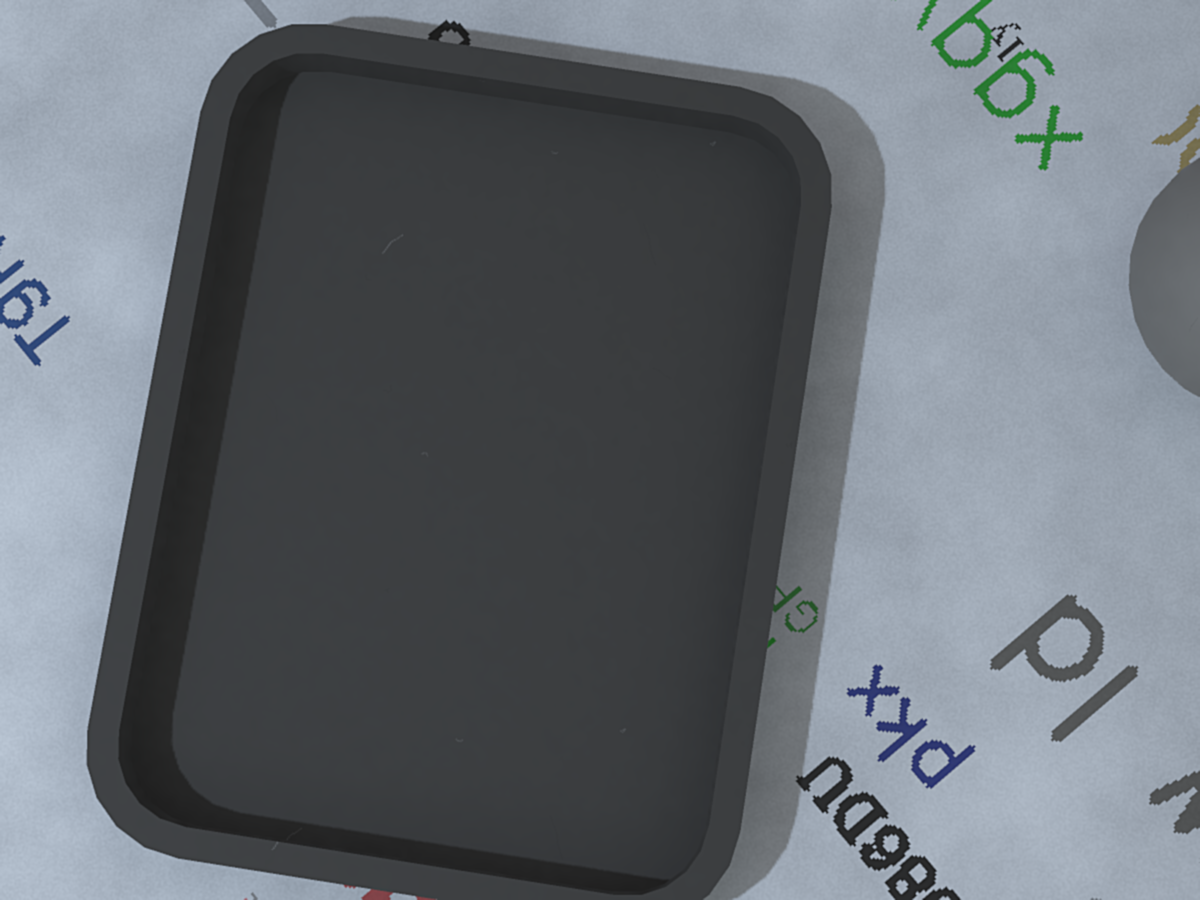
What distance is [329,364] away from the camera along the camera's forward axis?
60.5 cm

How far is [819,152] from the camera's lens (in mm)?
596

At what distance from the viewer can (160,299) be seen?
61.0 cm

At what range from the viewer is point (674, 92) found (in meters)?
0.598

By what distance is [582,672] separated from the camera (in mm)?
595

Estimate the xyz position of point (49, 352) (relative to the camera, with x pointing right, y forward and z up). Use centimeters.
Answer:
(-13.9, 60.8, 2.5)

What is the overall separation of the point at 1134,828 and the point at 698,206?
0.617 feet

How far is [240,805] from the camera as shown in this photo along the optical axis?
59.0 cm

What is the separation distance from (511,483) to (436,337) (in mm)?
41

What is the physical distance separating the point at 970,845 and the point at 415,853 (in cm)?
13.6

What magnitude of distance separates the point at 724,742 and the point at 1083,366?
0.133 meters

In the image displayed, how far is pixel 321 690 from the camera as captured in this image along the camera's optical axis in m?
0.594

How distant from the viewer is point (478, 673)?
1.951ft

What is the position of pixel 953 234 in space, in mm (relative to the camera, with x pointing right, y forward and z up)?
(90, 612, 55)

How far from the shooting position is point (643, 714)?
1.947ft

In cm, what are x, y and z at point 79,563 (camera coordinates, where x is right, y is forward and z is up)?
(-13.0, 60.1, -2.8)

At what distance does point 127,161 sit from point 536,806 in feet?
0.634

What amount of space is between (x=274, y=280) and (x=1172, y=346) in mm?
221
